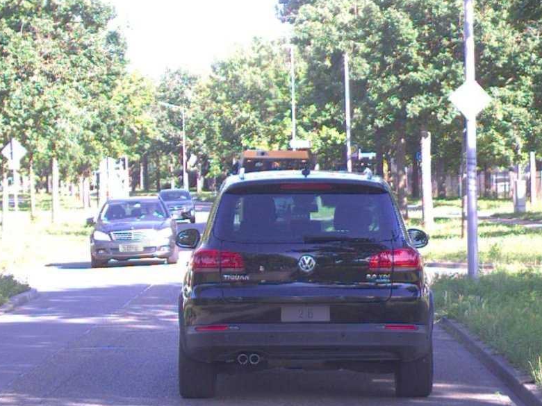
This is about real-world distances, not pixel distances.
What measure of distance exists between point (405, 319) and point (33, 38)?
146 feet

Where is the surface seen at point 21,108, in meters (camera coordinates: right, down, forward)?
(-6.56, -2.47, 62.90)

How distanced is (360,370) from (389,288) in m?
0.84

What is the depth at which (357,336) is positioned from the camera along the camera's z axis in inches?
632

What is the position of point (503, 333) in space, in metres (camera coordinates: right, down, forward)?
(2.18, 1.22, 22.28)

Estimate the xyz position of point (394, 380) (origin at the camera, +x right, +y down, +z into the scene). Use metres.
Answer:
(0.86, 1.24, 16.70)

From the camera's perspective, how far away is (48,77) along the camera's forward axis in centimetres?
6109

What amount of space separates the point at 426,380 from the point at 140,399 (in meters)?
2.22

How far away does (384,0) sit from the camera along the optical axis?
65.7 meters

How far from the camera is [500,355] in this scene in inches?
840

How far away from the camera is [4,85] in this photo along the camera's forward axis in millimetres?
59096

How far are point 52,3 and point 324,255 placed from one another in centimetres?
4550

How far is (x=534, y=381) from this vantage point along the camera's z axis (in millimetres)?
18110

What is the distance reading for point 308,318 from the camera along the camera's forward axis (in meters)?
16.2

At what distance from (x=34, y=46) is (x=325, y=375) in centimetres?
4391

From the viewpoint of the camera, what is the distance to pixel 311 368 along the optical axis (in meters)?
16.4

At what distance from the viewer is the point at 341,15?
65.4 meters
